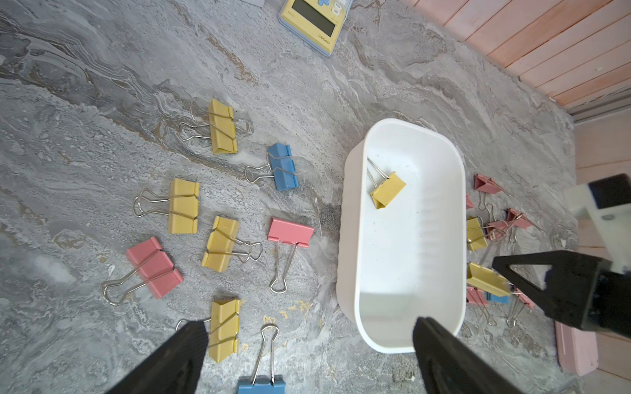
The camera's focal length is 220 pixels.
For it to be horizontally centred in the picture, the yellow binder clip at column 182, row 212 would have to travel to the right.
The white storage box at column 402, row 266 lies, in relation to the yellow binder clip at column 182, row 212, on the right side of it in the image.
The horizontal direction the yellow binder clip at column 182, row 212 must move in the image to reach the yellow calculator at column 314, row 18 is right.
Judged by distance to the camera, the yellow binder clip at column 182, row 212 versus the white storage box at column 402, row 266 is closer.
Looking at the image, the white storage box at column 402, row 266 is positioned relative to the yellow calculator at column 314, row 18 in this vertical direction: down.
